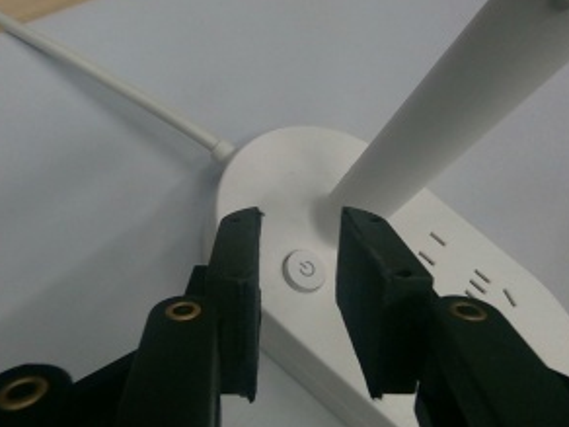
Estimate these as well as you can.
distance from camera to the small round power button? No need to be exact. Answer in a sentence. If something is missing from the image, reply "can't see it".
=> It's about 15 centimetres away.
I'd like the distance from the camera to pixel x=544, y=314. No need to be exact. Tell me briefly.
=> About 19 centimetres from the camera.
